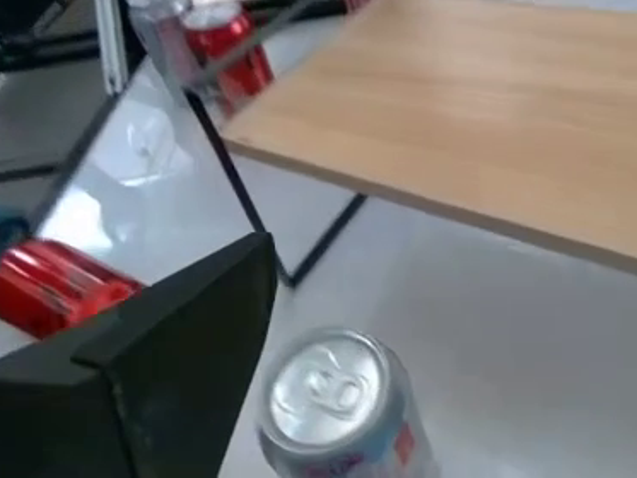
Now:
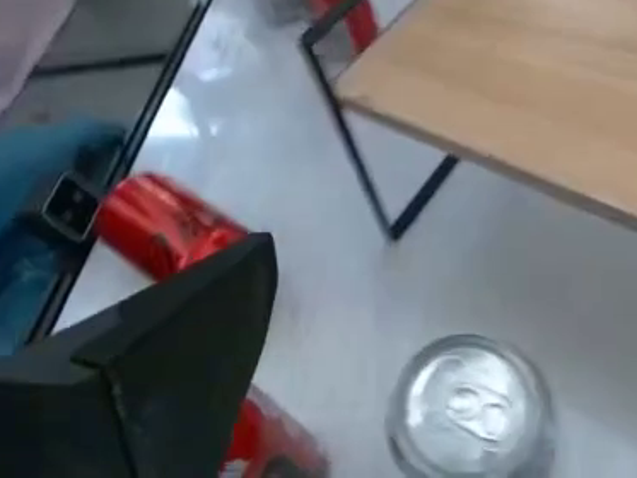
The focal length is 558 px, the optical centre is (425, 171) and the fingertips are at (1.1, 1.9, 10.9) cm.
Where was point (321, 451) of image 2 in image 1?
out of view
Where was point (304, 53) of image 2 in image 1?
[190, 101]
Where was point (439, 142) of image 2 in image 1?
[323, 174]
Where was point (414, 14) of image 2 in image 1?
[298, 72]
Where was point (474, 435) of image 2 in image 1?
[327, 409]
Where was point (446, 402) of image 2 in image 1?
[305, 384]
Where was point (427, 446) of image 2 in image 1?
[285, 424]
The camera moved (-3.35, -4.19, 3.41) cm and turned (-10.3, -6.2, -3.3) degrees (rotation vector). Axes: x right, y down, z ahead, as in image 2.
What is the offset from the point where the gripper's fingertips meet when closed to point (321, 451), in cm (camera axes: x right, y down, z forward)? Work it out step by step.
Same point in image 1: out of view, so can't triangulate
Depth by eye: about 31.3 cm
Right of the camera = (x - centre x) * depth / focal length = (321 - 425) * 31.3 / 558 = -5.8 cm
Down from the camera = (y - centre y) * depth / focal length = (451 - 171) * 31.3 / 558 = 15.7 cm
From the fingertips = (right, down, depth) - fingertips = (-5.8, 15.7, 31.3) - (1.1, 1.9, 10.9) = (-6.9, 13.8, 20.4) cm
Between the fingers? no
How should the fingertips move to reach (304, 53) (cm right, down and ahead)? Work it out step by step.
Same point in image 1: (190, 101)
Lens distortion: small
With the camera's turn undone = (190, 101) rotated by (10.3, 6.2, 3.3) degrees = (258, -12)
Shift in y = -12 - 53 = -65 px
Pixels from centre = -12 - 171 = -183 px
Depth = (focal length * move down - pixels from centre * move ahead) / shift = (558 * (-4.19) - (-183) * 3.41) / (-65) = (-2338.02 - (-624.03)) / (-65) = -1713.99 / (-65) = 26.4 cm
Right of the camera = (x - centre x) * depth / focal length = (304 - 425) * 26.4 / 558 = -5.7 cm
Down from the camera = (y - centre y) * depth / focal length = (53 - 171) * 26.4 / 558 = -5.6 cm
From the fingertips = (right, down, depth) - fingertips = (-5.7, -5.6, 26.4) - (1.1, 1.9, 10.9) = (-6.8, -7.5, 15.5) cm
Between the fingers? no
